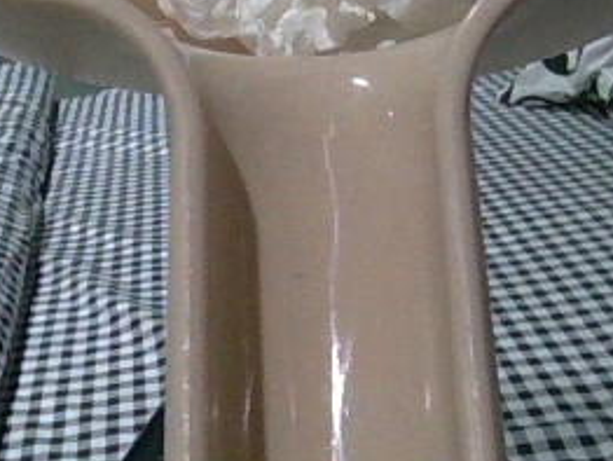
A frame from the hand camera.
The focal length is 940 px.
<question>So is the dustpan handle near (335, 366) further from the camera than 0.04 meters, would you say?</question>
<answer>yes</answer>
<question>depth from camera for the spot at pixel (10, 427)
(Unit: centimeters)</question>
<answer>~70.8 centimeters</answer>
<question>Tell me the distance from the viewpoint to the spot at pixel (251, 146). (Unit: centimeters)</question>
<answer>~9.8 centimeters</answer>
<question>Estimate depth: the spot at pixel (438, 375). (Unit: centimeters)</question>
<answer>~8.4 centimeters</answer>
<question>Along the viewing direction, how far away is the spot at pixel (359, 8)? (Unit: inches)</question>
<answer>~5.1 inches</answer>
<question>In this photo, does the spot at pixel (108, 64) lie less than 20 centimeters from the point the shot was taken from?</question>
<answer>yes</answer>
